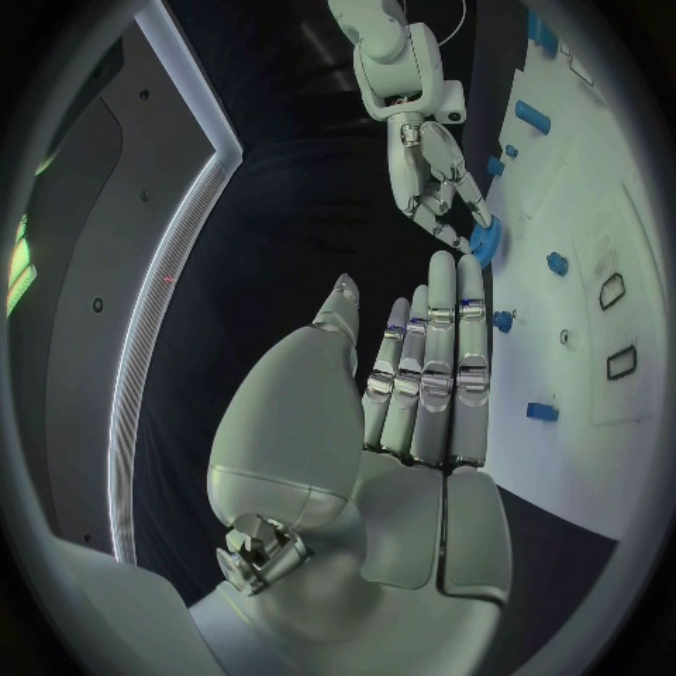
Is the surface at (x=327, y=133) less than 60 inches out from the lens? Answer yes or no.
Yes.
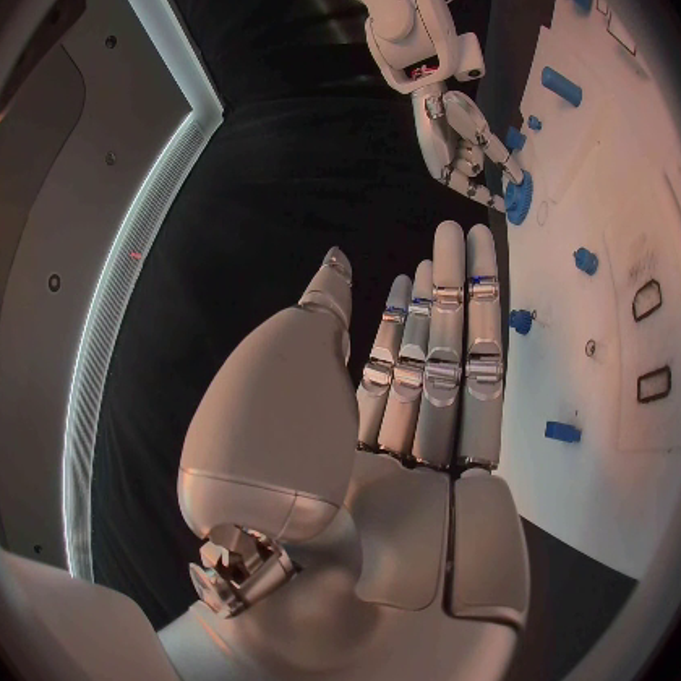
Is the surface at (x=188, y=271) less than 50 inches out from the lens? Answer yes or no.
Yes.
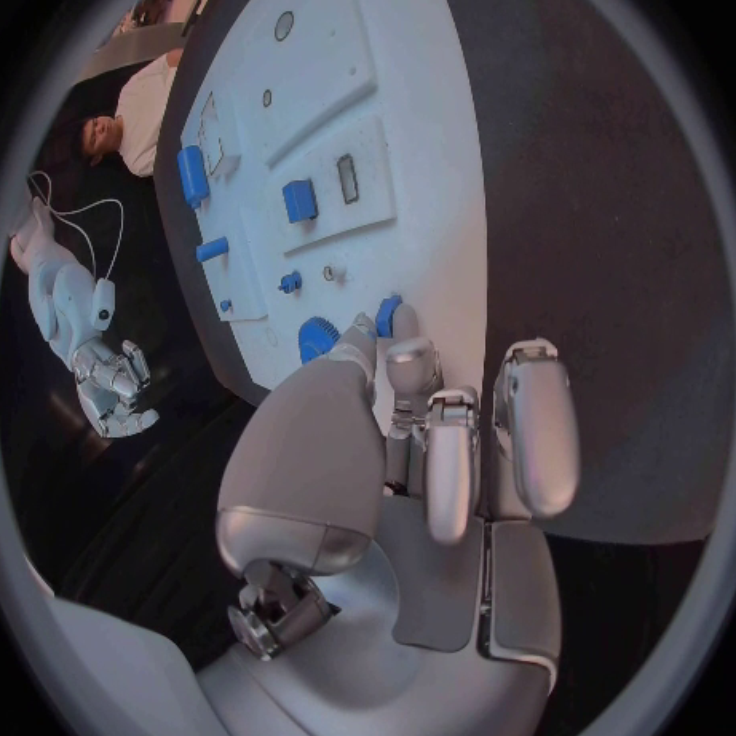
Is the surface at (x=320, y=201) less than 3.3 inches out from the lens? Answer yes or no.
No.
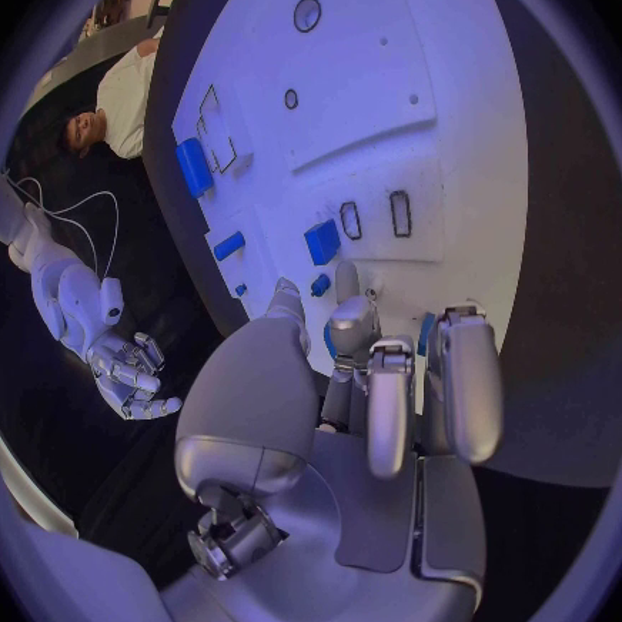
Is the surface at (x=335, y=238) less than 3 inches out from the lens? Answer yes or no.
No.
